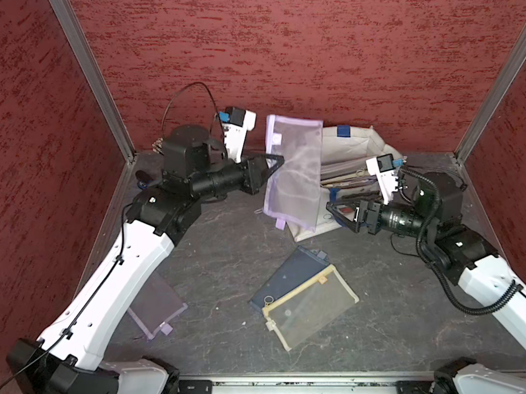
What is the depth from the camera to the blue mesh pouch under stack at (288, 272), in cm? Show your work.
Edge pixels: (252, 293), (323, 250)
Physical size: about 22.7 cm
Size in pixels = sqrt((323 - 252)^2 + (293 - 250)^2) = 83 px
Focal length: about 350 px
Distance from the camera = focal length * physical size / size in pixels = 350 * 22.7 / 83 = 95.7 cm
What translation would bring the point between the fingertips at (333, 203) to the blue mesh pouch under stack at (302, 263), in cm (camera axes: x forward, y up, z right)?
25.3, -17.9, -4.6
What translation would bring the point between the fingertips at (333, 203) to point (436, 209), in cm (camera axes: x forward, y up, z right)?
-15.9, -0.2, 13.8
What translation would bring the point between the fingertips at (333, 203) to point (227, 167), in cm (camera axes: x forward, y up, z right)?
-11.6, 6.7, -19.8
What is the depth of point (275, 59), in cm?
97.8
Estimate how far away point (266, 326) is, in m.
0.843
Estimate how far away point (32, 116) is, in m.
0.787
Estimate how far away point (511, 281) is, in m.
0.496
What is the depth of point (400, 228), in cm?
62.6
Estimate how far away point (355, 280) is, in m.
0.939
